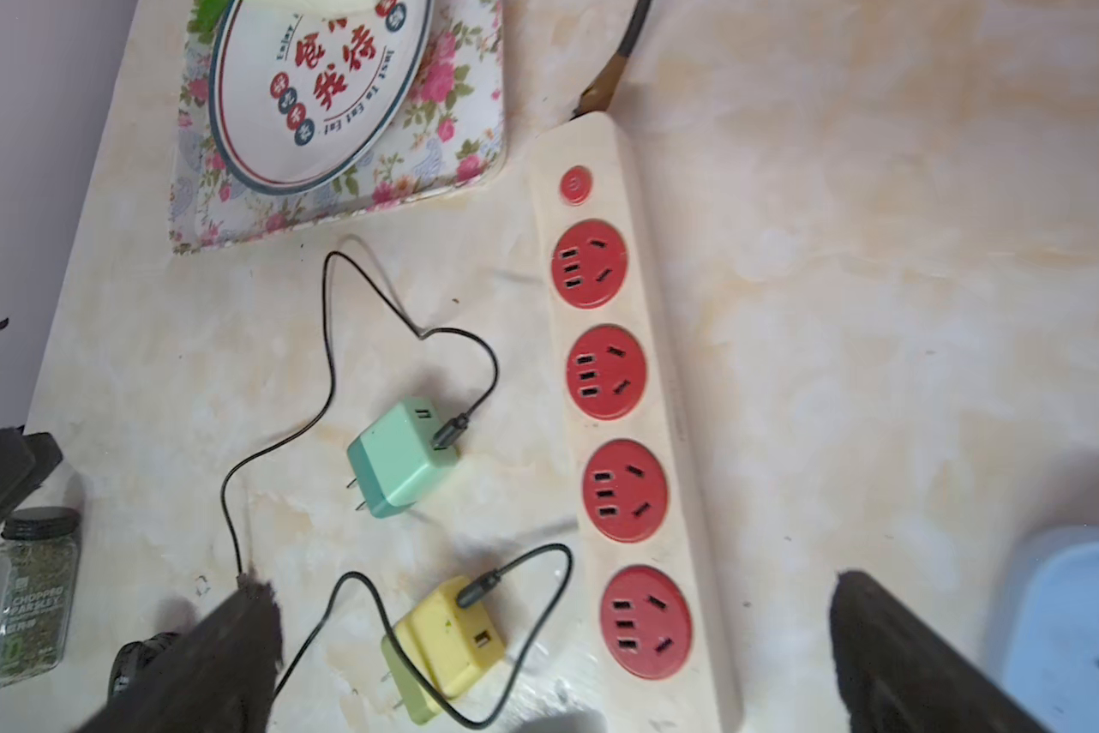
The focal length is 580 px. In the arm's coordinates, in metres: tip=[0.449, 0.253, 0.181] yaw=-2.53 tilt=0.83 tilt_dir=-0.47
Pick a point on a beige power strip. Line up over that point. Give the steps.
Beige power strip: pixel (653, 591)
Where the gripper would land: (742, 509)
Gap right in the image: about -0.030 m
Gap up in the image: about -0.028 m
Image right, in the arm's axes = (cos(yaw), sin(yaw)) = (cos(-2.53), sin(-2.53)) = (-0.819, -0.574)
Image up, in the arm's axes = (-sin(yaw), cos(yaw)) = (0.574, -0.819)
Move = gap right * image right + gap up * image up = -0.030 * (-0.819, -0.574) + (-0.028) * (0.574, -0.819) = (0.008, 0.040) m
Goal = tip + move = (0.449, 0.253) + (0.008, 0.040) = (0.457, 0.293) m
Length of the move = sqrt(0.008^2 + 0.040^2) = 0.041 m
Already lined up (within 0.02 m)? 0.041 >= 0.02, so no
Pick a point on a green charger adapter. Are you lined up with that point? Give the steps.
Green charger adapter: pixel (401, 456)
Where the gripper would land: (742, 509)
Gap right in the image: about -0.162 m
Gap up in the image: about 0.017 m
Image right, in the arm's axes = (cos(yaw), sin(yaw)) = (cos(-2.53), sin(-2.53)) = (-0.819, -0.574)
Image up, in the arm's axes = (-sin(yaw), cos(yaw)) = (0.574, -0.819)
Move = gap right * image right + gap up * image up = -0.162 * (-0.819, -0.574) + 0.017 * (0.574, -0.819) = (0.142, 0.079) m
Goal = tip + move = (0.449, 0.253) + (0.142, 0.079) = (0.591, 0.332) m
Length of the move = sqrt(0.142^2 + 0.079^2) = 0.162 m
Lined up (within 0.02 m)? 0.162 >= 0.02, so no
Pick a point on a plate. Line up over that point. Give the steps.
Plate: pixel (310, 81)
Where the gripper would land: (742, 509)
Gap right in the image: about -0.265 m
Gap up in the image: about 0.247 m
Image right, in the arm's axes = (cos(yaw), sin(yaw)) = (cos(-2.53), sin(-2.53)) = (-0.819, -0.574)
Image up, in the arm's axes = (-sin(yaw), cos(yaw)) = (0.574, -0.819)
Move = gap right * image right + gap up * image up = -0.265 * (-0.819, -0.574) + 0.247 * (0.574, -0.819) = (0.359, -0.050) m
Goal = tip + move = (0.449, 0.253) + (0.359, -0.050) = (0.808, 0.203) m
Length of the move = sqrt(0.359^2 + (-0.050)^2) = 0.362 m
Already lined up (within 0.02 m)? 0.362 >= 0.02, so no
